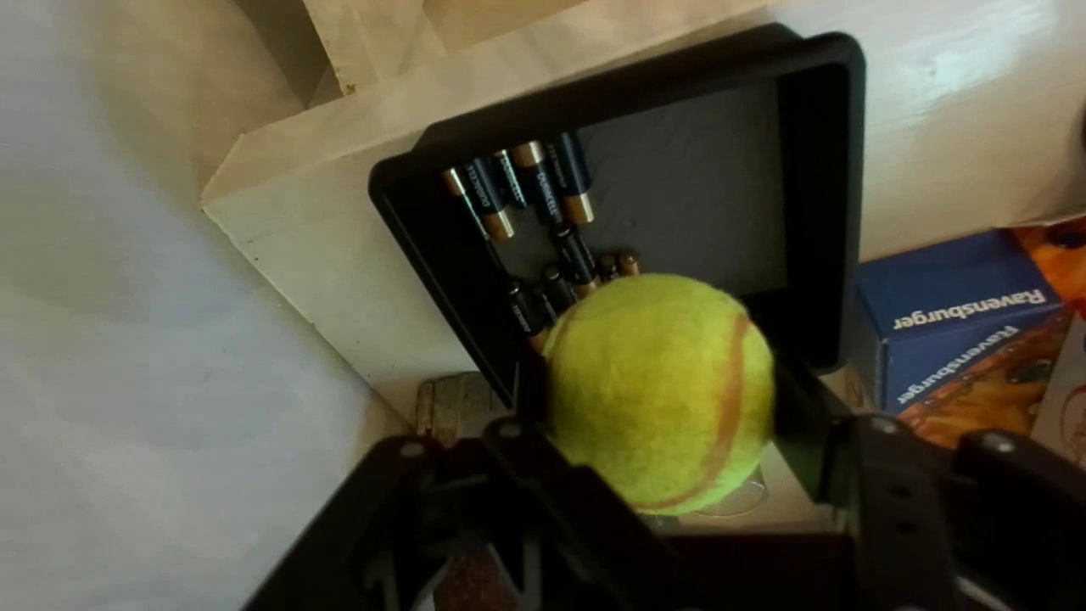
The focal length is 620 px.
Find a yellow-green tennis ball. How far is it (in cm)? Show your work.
Pixel: (657, 355)
Opposite edges: (653, 274), (667, 514)
Apparent span = sqrt((667 - 653)**2 + (514 - 274)**2) = 240 px
Real span ~ 6.0 cm
Distance from the camera = focal length * real span / apparent span = 620 * 6.0 / 240 = 15.5 cm
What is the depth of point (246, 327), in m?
0.306
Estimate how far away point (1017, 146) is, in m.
0.262
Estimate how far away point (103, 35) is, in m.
0.262
